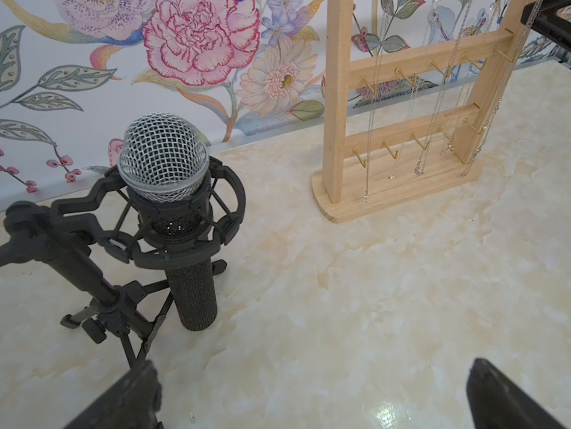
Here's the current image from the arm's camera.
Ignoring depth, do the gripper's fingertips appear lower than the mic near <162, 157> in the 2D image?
yes
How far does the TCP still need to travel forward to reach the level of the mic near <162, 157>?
4.2 in
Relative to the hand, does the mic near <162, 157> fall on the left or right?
left
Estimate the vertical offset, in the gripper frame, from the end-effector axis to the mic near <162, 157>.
1.0 in up
